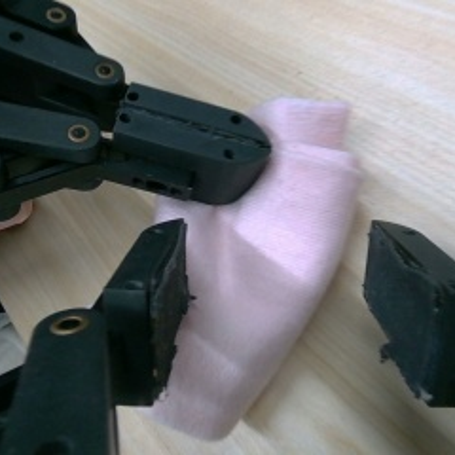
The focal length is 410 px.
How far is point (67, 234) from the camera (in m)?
0.178
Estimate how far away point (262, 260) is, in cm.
11.3
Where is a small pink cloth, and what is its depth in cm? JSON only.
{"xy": [287, 218], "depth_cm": 11.3}
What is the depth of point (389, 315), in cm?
8.3
